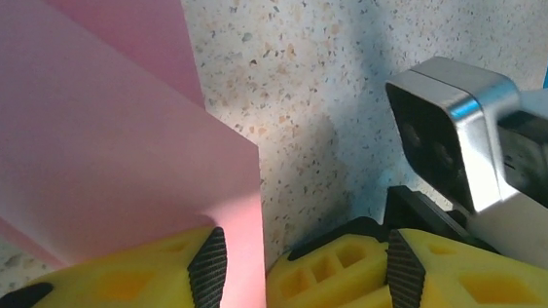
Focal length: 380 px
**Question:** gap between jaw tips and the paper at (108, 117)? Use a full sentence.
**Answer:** Right now, the paper at (108, 117) is 54 mm from the gripper tips.

